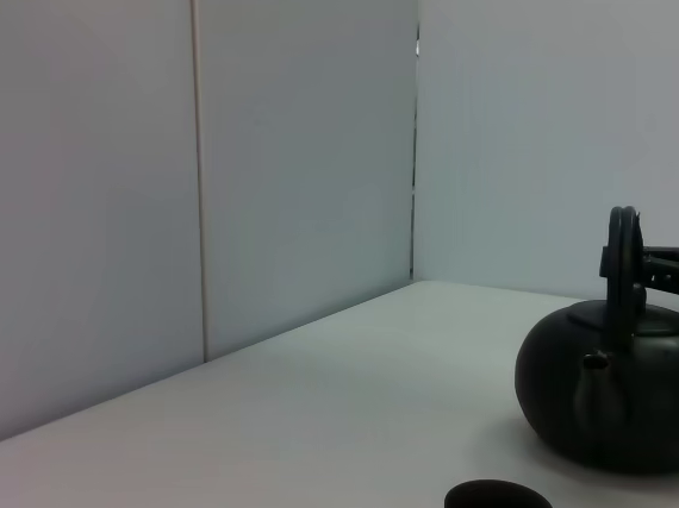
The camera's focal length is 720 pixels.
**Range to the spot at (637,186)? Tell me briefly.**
Close to 82.5 cm.

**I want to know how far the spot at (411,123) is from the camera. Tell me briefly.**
94.1 cm, roughly.

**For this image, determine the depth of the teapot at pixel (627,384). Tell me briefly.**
Close to 40.1 cm.

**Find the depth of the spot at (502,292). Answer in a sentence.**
The spot at (502,292) sits about 91.2 cm away.

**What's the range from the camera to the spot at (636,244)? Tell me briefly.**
42.1 cm, roughly.

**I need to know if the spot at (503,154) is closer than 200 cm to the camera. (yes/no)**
Yes.

